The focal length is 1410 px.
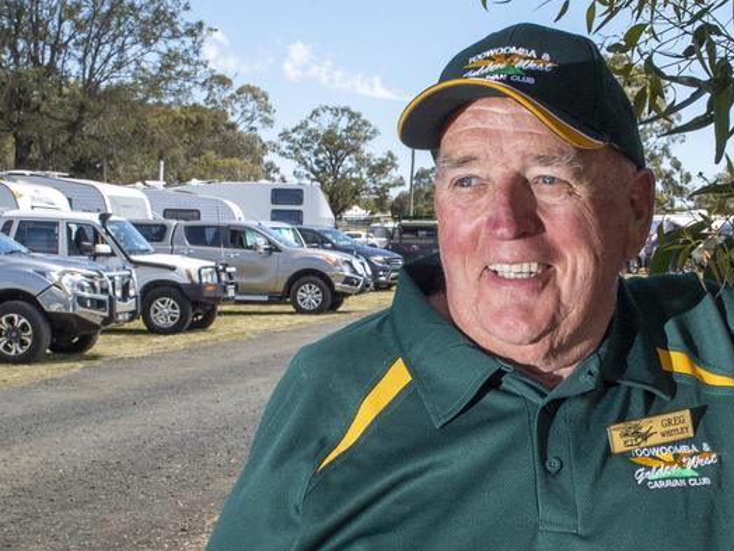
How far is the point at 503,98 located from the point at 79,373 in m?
14.7

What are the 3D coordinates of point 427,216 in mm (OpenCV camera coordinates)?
(2719, -2615, 62496)

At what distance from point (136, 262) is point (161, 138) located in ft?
85.4

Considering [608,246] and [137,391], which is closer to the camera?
[608,246]

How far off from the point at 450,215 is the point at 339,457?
459 mm

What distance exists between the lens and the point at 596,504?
6.53ft

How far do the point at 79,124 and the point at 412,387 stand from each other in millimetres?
44512

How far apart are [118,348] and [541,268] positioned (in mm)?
18006

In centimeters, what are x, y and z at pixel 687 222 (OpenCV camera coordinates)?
(57, -9, 249)

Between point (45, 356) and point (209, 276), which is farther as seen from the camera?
point (209, 276)

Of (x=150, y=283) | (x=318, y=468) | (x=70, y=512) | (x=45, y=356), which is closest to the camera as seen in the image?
(x=318, y=468)

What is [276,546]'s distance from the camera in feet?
7.00

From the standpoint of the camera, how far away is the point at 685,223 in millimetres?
2481

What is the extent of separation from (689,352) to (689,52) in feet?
1.62

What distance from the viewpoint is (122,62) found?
4615 centimetres

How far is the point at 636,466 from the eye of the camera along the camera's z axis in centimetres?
203

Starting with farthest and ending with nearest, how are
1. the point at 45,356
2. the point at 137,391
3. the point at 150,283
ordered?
1. the point at 150,283
2. the point at 45,356
3. the point at 137,391

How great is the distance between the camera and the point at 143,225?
26.8 meters

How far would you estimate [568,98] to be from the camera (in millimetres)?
2223

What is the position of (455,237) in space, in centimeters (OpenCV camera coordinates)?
(14, -6, 228)

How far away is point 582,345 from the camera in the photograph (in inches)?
87.9

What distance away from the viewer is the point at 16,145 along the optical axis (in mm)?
45533

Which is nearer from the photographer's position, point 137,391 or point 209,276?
point 137,391
